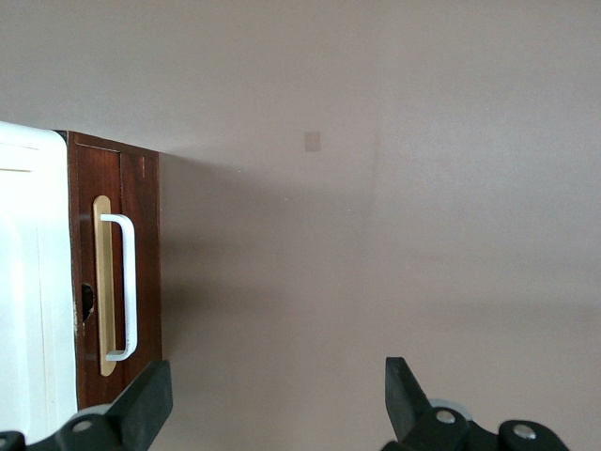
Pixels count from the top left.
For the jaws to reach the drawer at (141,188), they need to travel 0.206 m to the left, 0.054 m up and 0.345 m forward.
